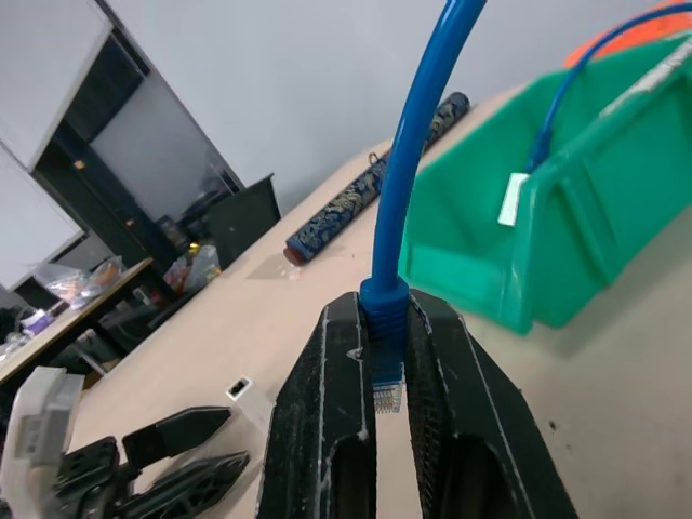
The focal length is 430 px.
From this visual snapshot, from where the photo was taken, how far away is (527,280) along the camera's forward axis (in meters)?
0.176

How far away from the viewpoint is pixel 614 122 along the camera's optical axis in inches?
7.09

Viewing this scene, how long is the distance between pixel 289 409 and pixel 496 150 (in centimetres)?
25.7

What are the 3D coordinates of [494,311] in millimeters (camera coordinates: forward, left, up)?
(193, -70, -24)

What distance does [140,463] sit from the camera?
11.07 inches

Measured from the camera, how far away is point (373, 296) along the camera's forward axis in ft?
0.285

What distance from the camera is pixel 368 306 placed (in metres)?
0.086

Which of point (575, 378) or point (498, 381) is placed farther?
point (575, 378)

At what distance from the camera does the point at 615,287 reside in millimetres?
202

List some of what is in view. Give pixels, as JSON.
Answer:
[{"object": "blue cable", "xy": [412, 161]}]

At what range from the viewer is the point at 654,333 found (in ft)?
0.559

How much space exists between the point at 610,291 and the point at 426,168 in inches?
4.92

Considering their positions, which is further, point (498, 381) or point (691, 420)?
point (691, 420)

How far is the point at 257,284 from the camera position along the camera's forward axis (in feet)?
1.878

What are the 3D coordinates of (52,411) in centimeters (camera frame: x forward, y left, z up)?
(24.0, 16.3, -8.6)

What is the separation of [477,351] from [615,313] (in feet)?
0.512

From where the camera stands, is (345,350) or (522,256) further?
(522,256)

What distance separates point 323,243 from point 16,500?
366 mm
